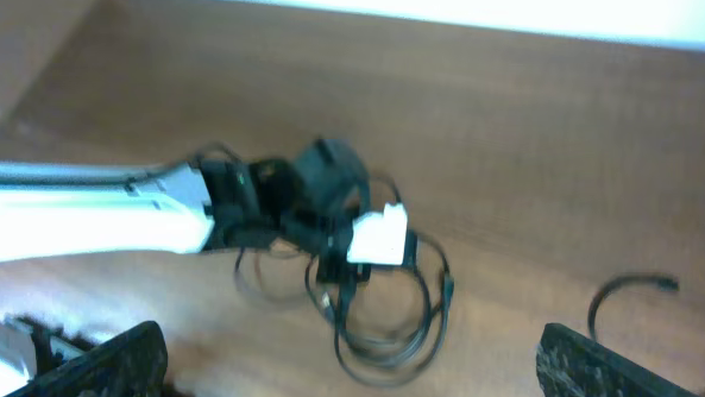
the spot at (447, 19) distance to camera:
28.4 inches.
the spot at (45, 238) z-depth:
10.1 inches.
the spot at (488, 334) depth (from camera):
19.1 inches.
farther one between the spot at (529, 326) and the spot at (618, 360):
The spot at (529, 326).
